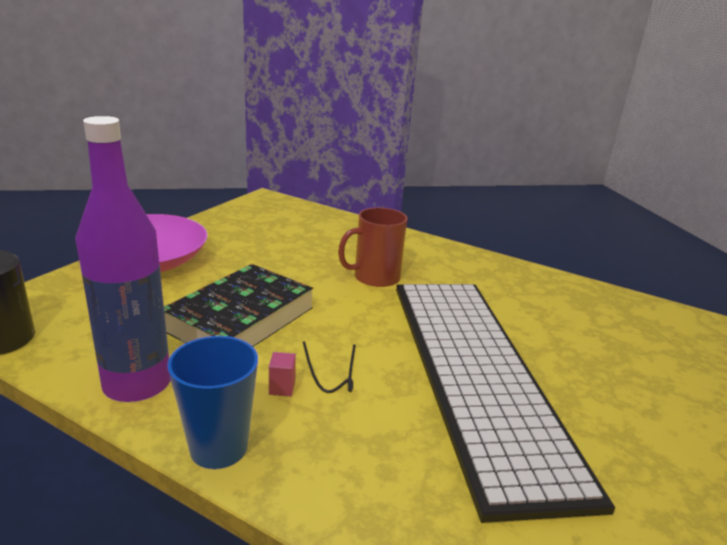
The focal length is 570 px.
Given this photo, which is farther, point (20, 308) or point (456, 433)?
point (20, 308)

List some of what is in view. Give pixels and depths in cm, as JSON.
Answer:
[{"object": "cup", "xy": [217, 406], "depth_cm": 51.3}, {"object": "block", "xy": [282, 374], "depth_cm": 64.7}, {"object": "mug", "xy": [377, 246], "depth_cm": 88.2}, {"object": "book", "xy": [239, 307], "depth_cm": 76.4}]

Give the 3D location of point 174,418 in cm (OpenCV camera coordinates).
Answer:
(-20.4, 15.7, 61.8)

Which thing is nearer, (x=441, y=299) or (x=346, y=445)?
(x=346, y=445)

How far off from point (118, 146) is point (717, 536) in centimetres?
66.5

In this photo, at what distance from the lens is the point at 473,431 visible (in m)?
0.61

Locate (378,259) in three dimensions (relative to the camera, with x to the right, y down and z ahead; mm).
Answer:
(23, -20, 891)

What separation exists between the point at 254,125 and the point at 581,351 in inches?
74.96

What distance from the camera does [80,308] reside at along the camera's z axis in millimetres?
797

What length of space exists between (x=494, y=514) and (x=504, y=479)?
0.04 meters

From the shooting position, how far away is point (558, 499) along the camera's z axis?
0.54m

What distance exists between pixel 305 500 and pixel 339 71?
1.83 m

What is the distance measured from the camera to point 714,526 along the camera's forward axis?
21.29 inches

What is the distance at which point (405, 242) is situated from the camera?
1079 mm

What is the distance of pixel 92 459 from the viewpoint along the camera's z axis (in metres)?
1.46

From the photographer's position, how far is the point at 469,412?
25.14 inches

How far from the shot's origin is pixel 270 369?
0.64 metres
